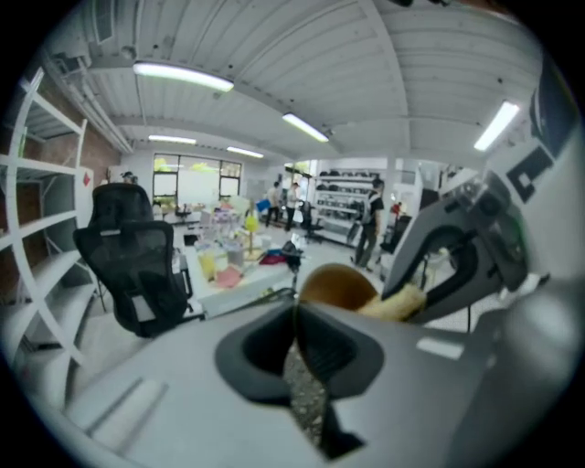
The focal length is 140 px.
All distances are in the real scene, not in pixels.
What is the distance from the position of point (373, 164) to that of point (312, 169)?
181.8 cm

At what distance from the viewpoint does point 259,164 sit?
4333mm

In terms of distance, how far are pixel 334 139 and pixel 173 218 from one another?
14.451 feet

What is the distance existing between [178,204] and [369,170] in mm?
4810

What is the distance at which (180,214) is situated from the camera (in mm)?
2938

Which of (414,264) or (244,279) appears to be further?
(244,279)

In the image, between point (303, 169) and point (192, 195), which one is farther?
point (303, 169)

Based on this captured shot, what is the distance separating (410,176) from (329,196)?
2.010 m

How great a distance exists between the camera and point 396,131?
5.544 feet

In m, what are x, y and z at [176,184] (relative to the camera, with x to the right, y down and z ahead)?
(-3.084, -1.269, 2.876)

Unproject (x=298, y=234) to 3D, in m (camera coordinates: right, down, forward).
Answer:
(0.142, 0.069, 3.601)

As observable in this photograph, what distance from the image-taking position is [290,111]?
157.6 cm

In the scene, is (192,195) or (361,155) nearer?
(361,155)

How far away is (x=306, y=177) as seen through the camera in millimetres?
4056

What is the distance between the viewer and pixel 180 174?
2872mm

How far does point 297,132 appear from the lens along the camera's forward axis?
2.451m

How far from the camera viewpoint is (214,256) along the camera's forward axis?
1.695 ft

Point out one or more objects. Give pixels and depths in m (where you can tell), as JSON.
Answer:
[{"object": "black office chair", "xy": [137, 266]}, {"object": "cluttered table", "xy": [228, 266], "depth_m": 0.567}, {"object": "bowl", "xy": [335, 284]}]
